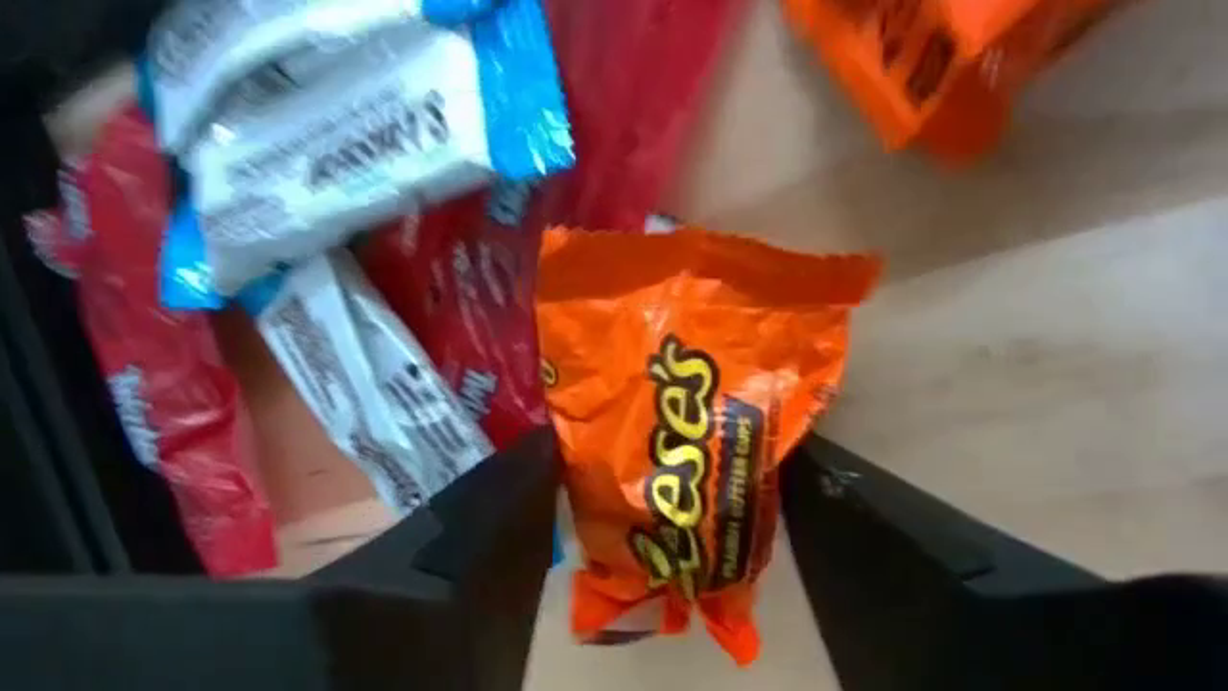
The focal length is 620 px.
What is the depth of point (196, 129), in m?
0.124
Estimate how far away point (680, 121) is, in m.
0.107
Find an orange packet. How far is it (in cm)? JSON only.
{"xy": [693, 317], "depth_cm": 9.0}
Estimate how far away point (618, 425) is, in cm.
9.2
